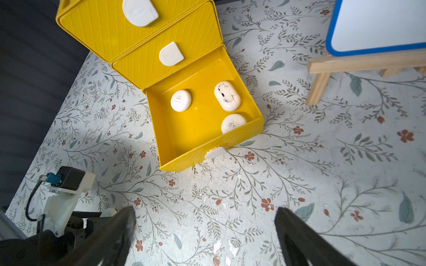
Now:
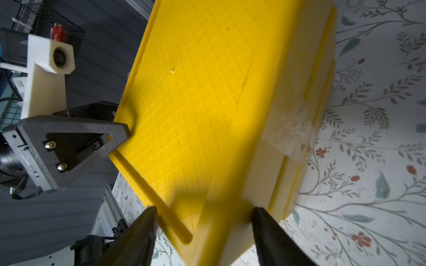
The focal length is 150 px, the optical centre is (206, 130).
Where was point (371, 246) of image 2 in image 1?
[255, 158]
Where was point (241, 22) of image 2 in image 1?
out of view
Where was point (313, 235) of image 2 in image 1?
[224, 166]
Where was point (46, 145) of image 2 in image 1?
out of view
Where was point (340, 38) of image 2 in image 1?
[232, 37]
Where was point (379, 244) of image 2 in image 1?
[258, 155]
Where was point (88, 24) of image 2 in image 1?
out of view
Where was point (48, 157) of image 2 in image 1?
out of view
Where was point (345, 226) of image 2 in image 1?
[241, 151]
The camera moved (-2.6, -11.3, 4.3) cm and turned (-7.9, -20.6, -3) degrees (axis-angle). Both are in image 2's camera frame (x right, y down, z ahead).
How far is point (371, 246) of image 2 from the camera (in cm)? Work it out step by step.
In image 1: (255, 158)
Lens distortion: small, but non-square pixels can throw off triangulation
Depth by eye ≈ 18.3 cm
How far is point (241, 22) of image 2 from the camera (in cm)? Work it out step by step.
In image 1: out of view, so can't triangulate
Depth by eye ≈ 9.0 cm
